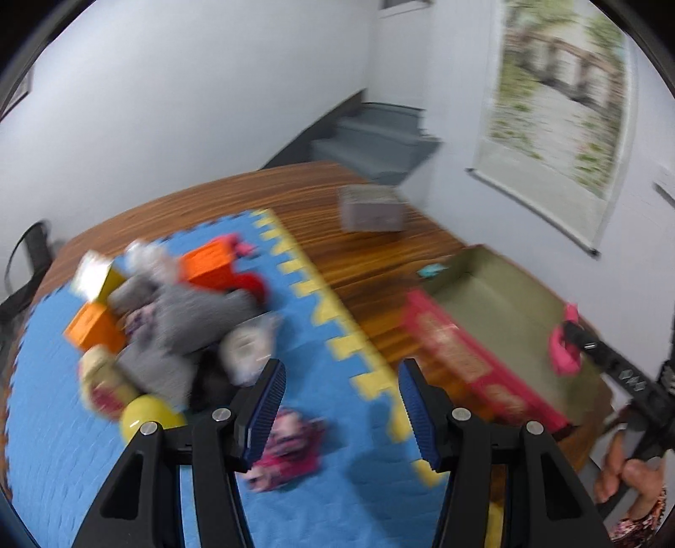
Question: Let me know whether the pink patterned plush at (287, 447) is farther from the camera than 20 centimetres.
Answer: no

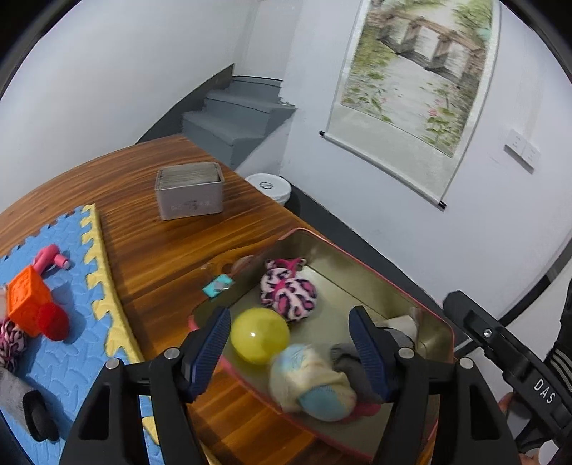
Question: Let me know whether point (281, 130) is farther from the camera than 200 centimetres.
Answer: no

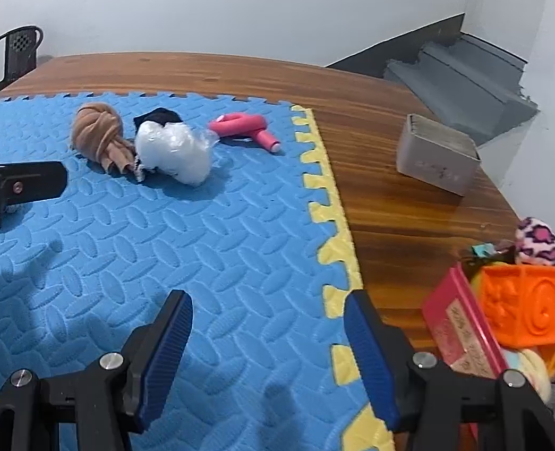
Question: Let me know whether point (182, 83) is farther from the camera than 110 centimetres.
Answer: no

